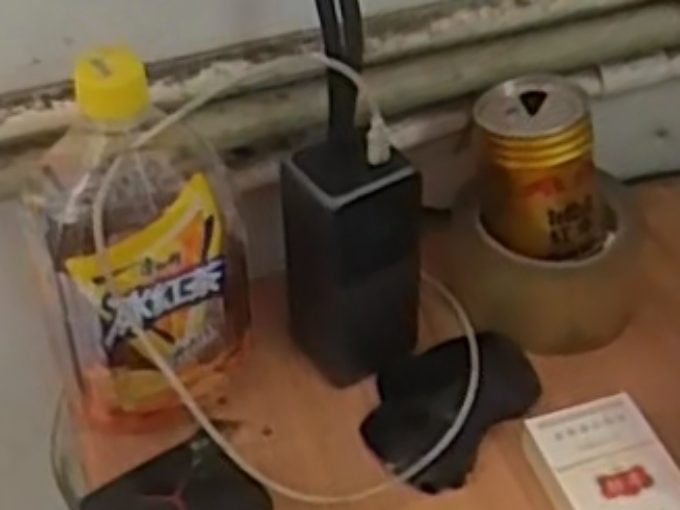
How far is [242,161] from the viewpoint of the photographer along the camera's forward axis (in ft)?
2.130

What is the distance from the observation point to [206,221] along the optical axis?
55.5 centimetres

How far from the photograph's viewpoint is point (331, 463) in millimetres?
623

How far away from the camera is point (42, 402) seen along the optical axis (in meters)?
0.745

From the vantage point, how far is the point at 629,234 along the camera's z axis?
664mm

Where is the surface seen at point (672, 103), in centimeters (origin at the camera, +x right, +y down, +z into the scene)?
(20.7, -9.5, 76.7)

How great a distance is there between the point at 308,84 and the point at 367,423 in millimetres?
178

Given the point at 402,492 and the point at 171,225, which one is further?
the point at 402,492

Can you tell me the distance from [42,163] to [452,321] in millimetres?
256

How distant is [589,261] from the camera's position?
0.641 metres

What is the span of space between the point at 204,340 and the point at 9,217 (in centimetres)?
12.4

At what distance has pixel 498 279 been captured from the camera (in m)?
0.663

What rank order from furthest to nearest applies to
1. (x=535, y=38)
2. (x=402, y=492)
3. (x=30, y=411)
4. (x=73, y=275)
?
(x=30, y=411)
(x=535, y=38)
(x=402, y=492)
(x=73, y=275)

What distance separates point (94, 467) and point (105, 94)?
8.54 inches

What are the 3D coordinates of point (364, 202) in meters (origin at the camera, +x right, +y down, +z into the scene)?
(0.012, -0.024, 0.574)

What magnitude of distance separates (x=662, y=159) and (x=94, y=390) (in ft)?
1.344

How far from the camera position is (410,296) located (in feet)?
2.096

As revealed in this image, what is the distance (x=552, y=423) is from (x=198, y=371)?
0.574ft

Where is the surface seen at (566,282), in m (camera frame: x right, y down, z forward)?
(0.119, 0.014, 0.647)

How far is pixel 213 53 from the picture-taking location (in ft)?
2.015

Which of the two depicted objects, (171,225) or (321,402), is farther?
(321,402)

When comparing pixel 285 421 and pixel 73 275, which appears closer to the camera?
pixel 73 275

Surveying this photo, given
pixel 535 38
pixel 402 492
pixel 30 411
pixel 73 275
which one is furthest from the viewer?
pixel 30 411
